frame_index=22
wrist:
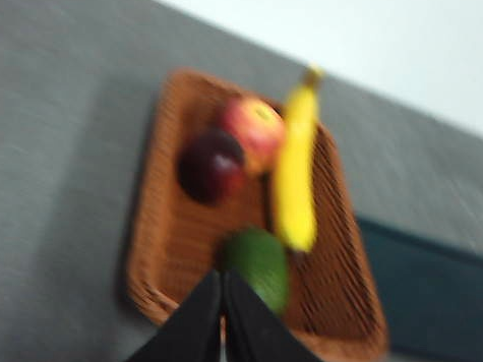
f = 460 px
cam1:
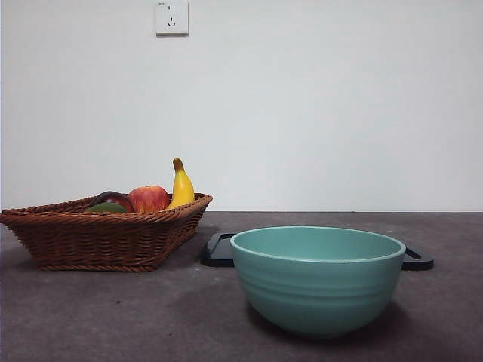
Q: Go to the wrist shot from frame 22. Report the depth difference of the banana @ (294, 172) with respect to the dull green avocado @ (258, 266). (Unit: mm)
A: 121 mm.
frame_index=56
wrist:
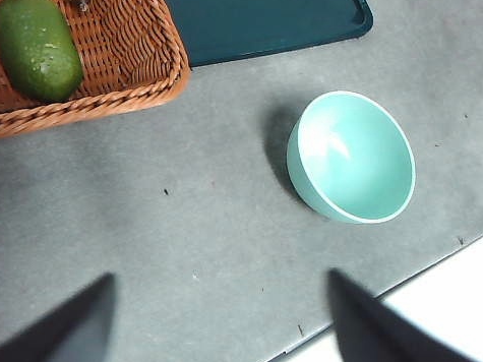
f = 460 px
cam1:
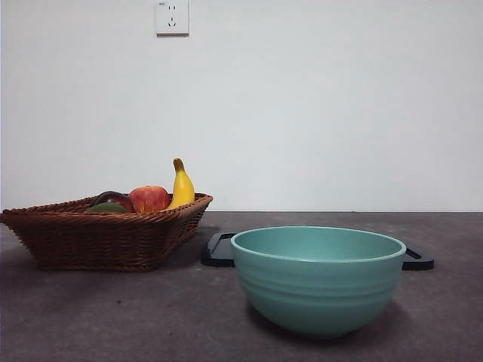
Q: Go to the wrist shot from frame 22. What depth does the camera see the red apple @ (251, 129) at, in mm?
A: 435 mm.
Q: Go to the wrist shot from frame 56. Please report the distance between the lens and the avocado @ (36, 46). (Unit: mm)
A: 297 mm.
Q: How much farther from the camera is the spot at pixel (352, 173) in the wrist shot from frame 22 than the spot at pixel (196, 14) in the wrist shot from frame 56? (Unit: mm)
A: 173 mm.
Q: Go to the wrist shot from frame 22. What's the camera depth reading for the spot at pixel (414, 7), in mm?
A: 741 mm.
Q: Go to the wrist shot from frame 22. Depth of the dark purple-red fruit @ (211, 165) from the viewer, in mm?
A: 394 mm.
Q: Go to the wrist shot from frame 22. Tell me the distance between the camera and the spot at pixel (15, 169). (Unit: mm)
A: 372 mm.
